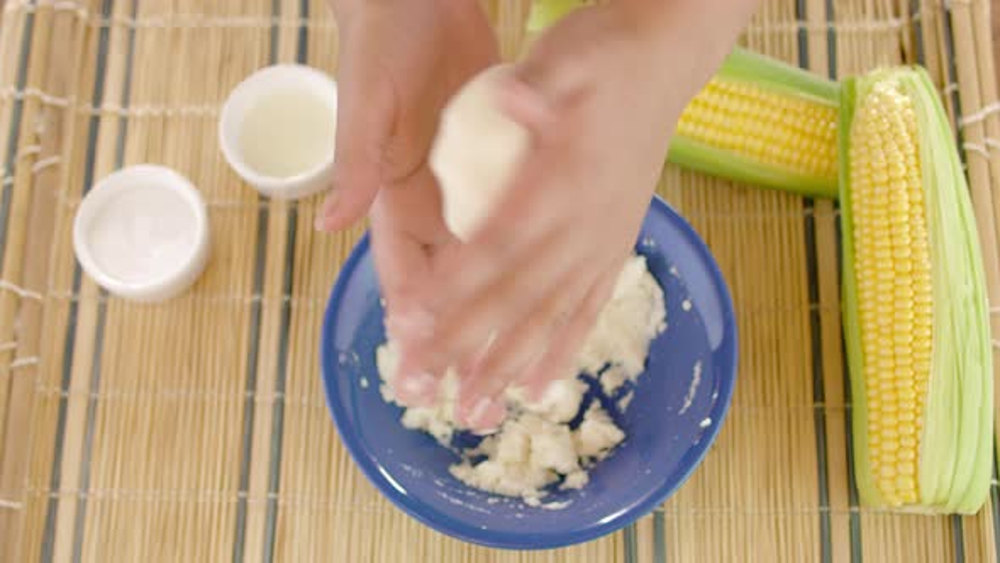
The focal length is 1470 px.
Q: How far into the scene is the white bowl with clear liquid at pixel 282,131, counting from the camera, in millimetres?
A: 708 mm.
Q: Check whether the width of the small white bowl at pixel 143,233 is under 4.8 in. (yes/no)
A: Yes.
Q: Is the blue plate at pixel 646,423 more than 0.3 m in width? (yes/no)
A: No.
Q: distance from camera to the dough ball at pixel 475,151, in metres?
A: 0.485 m.
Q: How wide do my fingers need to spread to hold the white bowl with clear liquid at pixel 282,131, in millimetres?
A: 64 mm.
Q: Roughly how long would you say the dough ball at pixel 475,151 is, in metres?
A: 0.058 m.
